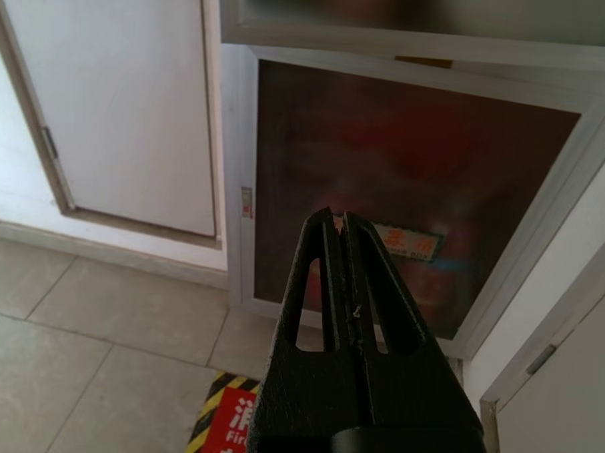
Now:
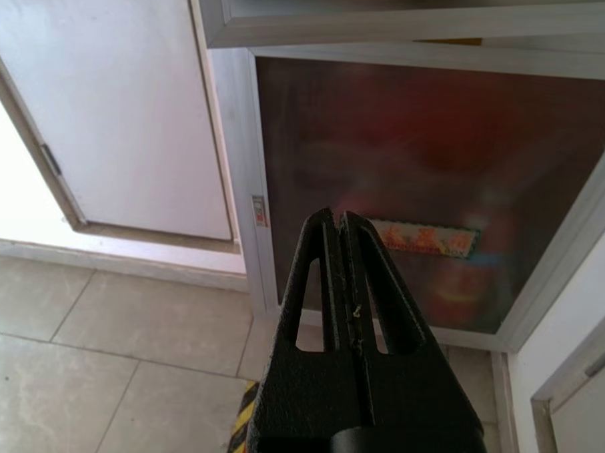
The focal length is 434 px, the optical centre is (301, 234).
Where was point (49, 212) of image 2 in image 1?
[40, 194]
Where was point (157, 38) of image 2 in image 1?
[169, 39]
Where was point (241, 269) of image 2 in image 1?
[221, 265]
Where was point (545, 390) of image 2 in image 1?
[493, 391]
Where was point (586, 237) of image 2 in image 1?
[533, 248]
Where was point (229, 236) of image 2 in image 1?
[212, 232]
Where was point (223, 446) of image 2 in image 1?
[188, 429]
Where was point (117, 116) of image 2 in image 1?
[120, 106]
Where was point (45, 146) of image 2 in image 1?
[46, 129]
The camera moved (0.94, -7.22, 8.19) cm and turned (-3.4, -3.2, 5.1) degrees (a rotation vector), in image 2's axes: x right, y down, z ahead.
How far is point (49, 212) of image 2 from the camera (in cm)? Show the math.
In image 1: (40, 194)
Lens distortion: small
Without the rotation = (40, 194) rotated by (3.4, 3.2, -5.1) degrees = (67, 191)
Disparity in y = 191 - 212 = -21 px
Pixels from centre = 191 - 234 = -43 px
Depth = (focal length · move down - pixels from centre · move ahead) / disparity = (434 · (-7.22) - (-43) · 8.19) / (-21) = (-3133.48 - (-352.17)) / (-21) = -2781.31 / (-21) = 132.4 cm
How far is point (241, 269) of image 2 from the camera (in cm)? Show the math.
In image 1: (221, 265)
Lens distortion: small
Without the rotation = (221, 265) rotated by (3.4, 3.2, -5.1) degrees = (248, 245)
Disparity in y = 245 - 269 = -24 px
Pixels from centre = 245 - 234 = 11 px
Depth = (focal length · move down - pixels from centre · move ahead) / disparity = (434 · (-7.22) - 11 · 8.19) / (-24) = (-3133.48 - 90.09) / (-24) = -3223.57 / (-24) = 134.3 cm
